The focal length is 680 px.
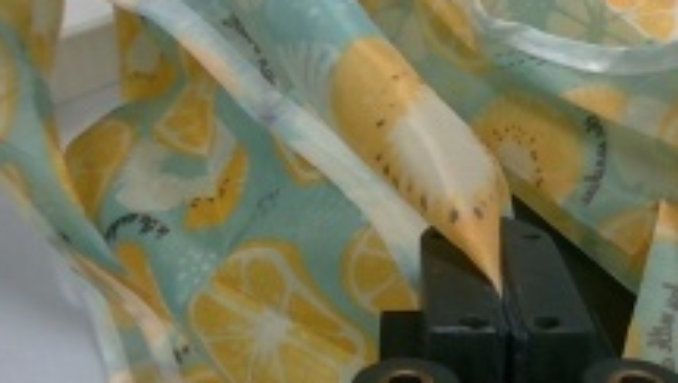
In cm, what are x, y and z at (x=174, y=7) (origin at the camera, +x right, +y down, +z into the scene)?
(-4.2, -4.7, 18.4)

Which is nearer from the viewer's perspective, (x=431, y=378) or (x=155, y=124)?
(x=431, y=378)

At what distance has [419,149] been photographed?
0.116 metres

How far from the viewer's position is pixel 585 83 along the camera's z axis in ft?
0.620

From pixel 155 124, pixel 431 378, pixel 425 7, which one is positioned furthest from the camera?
pixel 155 124

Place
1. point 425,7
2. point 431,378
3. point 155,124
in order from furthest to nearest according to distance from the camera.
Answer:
1. point 155,124
2. point 425,7
3. point 431,378

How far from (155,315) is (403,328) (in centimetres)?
16.0

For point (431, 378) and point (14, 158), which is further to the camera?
point (14, 158)

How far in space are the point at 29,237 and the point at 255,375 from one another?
11.4 cm

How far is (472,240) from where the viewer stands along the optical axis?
0.327 ft

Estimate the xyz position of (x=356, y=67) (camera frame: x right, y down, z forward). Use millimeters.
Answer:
(4, -23, 131)

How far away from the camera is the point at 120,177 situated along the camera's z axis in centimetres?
25.1

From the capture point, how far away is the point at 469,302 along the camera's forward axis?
84mm

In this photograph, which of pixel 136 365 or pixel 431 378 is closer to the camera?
pixel 431 378

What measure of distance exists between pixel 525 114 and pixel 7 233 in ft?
0.635

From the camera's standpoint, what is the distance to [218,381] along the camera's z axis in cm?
22.0

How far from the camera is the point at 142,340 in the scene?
0.233m

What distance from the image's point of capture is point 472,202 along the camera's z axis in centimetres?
11.0

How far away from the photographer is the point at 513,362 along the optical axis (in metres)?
0.078

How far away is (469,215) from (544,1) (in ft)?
0.415

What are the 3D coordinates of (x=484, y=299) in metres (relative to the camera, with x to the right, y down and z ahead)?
(0.019, 0.014, 0.085)

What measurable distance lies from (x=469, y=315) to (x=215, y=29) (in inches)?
4.90

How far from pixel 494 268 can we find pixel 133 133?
19.4 cm
